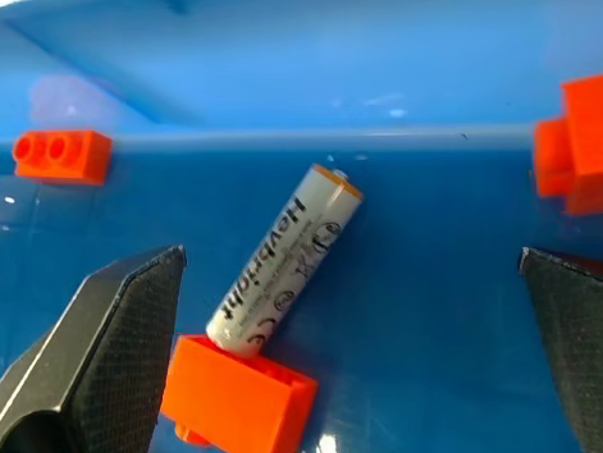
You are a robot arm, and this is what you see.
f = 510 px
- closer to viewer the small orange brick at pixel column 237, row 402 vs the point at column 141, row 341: point at column 141, row 341
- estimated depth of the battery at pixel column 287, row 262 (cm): 12.7
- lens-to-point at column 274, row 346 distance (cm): 13.6
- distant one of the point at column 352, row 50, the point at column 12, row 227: point at column 12, row 227
